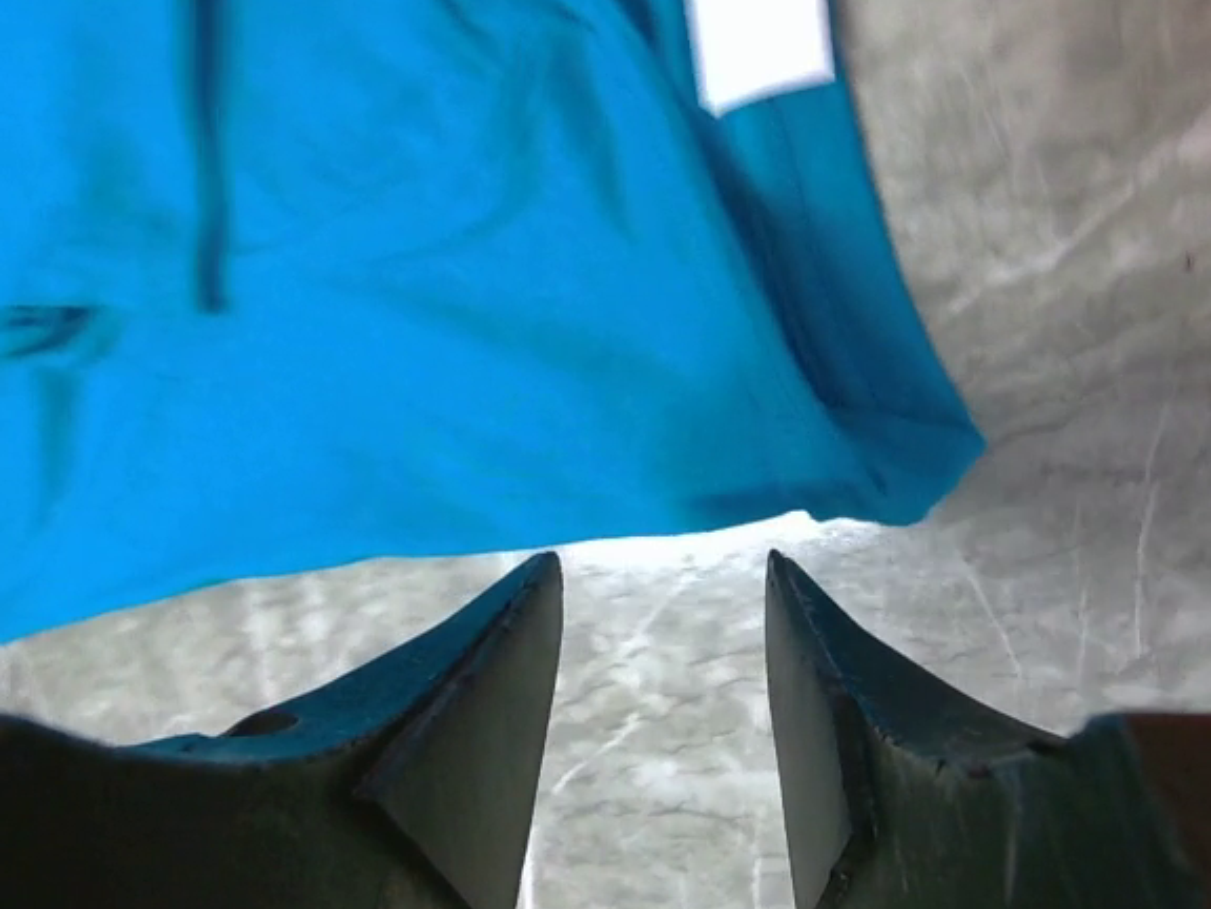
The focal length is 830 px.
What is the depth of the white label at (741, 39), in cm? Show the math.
Real size ≈ 2.6 cm
Edge pixels: (692, 45), (830, 30)
Size in the image = √((830 − 692)² + (45 − 30)²) = 139 px
Distance from the camera = focal length × real size ÷ size in the image = 830 × 2.6 ÷ 139 = 15.5 cm
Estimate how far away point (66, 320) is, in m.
0.246
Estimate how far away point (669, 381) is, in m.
0.180
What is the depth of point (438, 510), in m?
0.221
